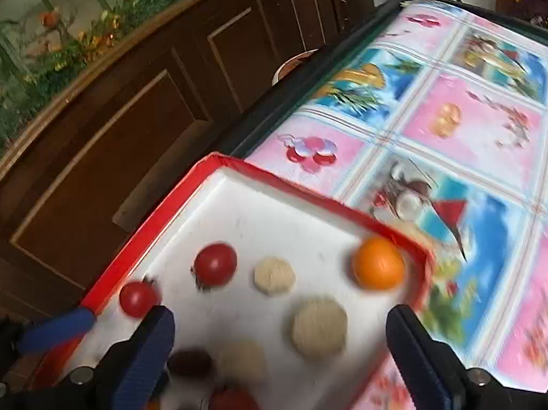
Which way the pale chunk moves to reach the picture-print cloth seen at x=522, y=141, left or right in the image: right.
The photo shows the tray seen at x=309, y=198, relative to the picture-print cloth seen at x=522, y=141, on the left.
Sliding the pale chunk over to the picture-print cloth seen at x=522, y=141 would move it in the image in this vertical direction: up.
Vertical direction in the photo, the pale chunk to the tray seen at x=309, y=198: up.
